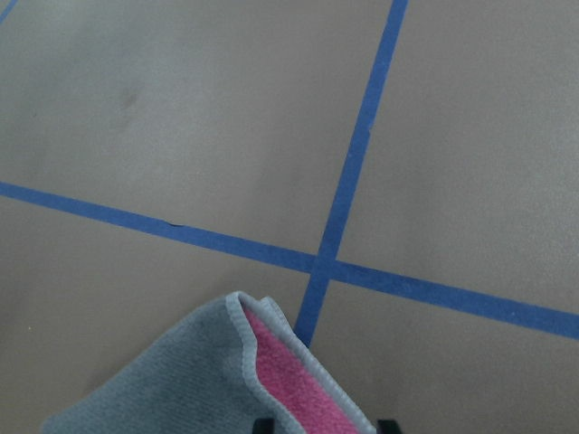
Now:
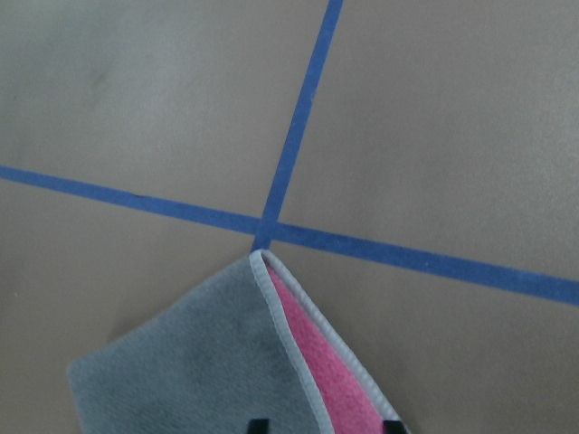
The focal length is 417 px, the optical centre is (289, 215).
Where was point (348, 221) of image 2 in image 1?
[418, 262]
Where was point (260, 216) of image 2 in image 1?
[315, 253]
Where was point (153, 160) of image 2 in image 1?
[191, 187]
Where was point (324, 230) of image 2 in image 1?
[391, 271]
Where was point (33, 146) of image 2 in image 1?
[54, 167]
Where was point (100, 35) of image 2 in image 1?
[132, 55]
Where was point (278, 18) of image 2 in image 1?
[327, 47]
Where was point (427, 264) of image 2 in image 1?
[513, 314]
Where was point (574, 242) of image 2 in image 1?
out of view
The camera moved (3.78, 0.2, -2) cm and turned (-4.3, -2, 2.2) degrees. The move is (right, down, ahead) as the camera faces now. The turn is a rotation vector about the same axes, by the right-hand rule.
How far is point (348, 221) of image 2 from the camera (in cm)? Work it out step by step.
Match in image 1: (418, 262)
Lens distortion: small
Corrected for the turn = (418, 262) rotated by (4.3, 2, -2.2) degrees = (435, 226)
Shift in x = 435 - 348 = 87 px
Pixels from centre = 435 - 289 = 146 px
Depth = (focal length × move right - pixels from centre × move ahead) / shift = (417 × 3.78 - 146 × (-2)) / 87 = (1576.26 - (-292)) / 87 = 1868.26 / 87 = 21.5 cm
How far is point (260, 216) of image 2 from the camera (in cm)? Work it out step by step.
Match in image 1: (315, 253)
Lens distortion: small
Corrected for the turn = (315, 253) rotated by (4.3, 2, -2.2) degrees = (330, 220)
Shift in x = 330 - 260 = 70 px
Pixels from centre = 330 - 289 = 41 px
Depth = (focal length × move right - pixels from centre × move ahead) / shift = (417 × 3.78 - 41 × (-2)) / 70 = (1576.26 - (-82)) / 70 = 1658.26 / 70 = 23.7 cm
